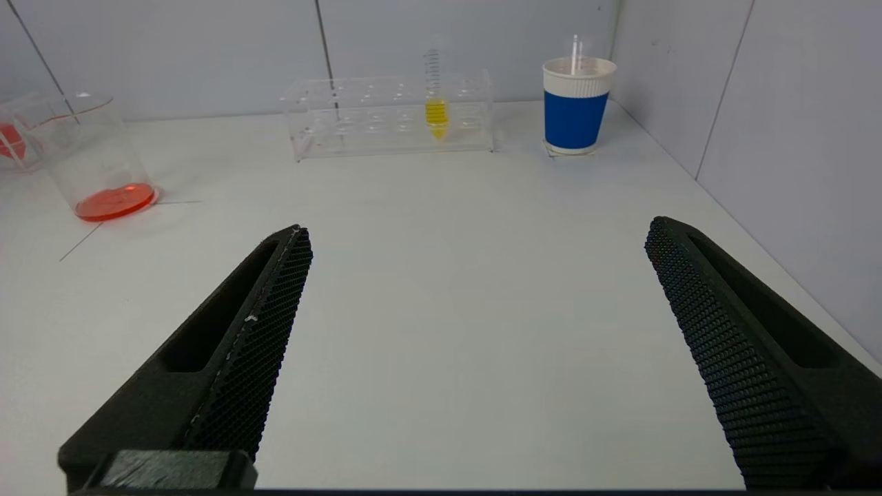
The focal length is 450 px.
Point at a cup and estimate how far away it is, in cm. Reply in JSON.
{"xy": [577, 81], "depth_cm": 45.3}
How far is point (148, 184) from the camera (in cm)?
46.7
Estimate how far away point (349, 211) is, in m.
0.43
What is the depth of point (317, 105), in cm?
59.0
